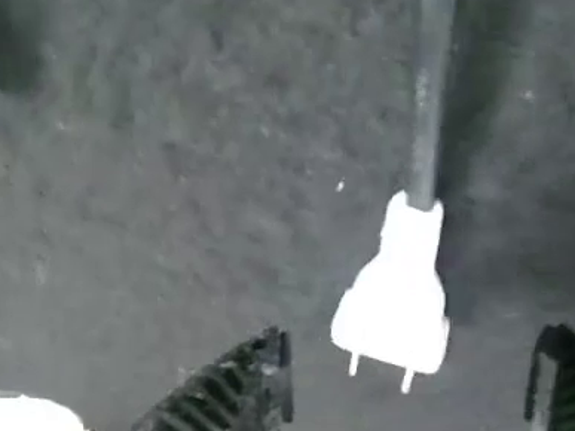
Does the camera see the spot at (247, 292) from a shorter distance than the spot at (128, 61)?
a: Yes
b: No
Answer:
b: No
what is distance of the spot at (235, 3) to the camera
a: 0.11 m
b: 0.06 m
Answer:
a: 0.11 m
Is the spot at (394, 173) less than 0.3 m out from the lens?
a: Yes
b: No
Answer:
a: Yes
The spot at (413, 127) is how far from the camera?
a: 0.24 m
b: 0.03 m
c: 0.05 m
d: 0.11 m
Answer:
d: 0.11 m
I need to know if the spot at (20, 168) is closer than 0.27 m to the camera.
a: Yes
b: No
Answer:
a: Yes
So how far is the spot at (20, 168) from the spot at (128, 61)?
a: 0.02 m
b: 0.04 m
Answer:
b: 0.04 m
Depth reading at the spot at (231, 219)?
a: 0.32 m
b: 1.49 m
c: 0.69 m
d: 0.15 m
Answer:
d: 0.15 m
